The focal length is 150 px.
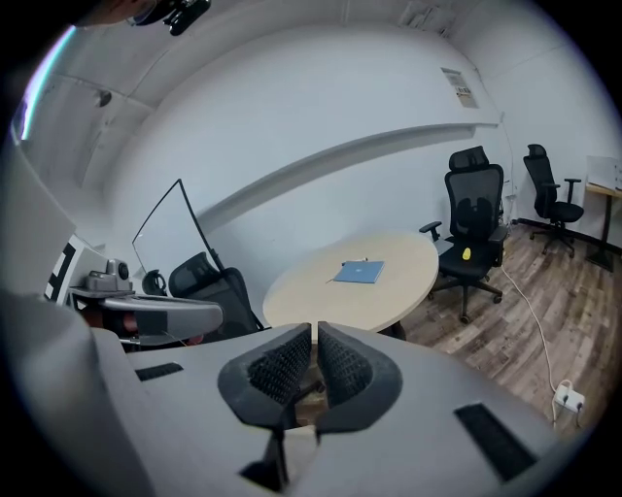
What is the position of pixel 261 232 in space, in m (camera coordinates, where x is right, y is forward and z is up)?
(-0.482, 1.321, 0.137)

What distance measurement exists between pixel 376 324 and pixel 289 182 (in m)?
1.230

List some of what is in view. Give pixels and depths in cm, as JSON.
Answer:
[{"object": "blue notebook", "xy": [359, 273], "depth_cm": 67.3}]

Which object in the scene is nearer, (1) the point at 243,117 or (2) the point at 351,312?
(2) the point at 351,312

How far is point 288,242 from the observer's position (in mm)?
1347

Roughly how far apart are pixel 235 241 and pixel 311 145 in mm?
1099

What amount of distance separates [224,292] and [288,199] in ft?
2.966

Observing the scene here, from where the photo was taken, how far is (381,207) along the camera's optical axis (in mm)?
1283

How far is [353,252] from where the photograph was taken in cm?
94.6

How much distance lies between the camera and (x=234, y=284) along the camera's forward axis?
737 millimetres

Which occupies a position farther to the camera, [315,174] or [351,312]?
[315,174]

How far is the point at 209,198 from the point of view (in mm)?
1096

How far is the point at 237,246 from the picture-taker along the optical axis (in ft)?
4.417

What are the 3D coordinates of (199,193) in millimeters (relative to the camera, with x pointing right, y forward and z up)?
(-1022, 1081, 481)

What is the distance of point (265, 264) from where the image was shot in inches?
54.86

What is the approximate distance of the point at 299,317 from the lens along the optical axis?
561 mm

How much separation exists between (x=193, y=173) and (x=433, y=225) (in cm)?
216.5

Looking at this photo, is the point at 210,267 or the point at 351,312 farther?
the point at 210,267
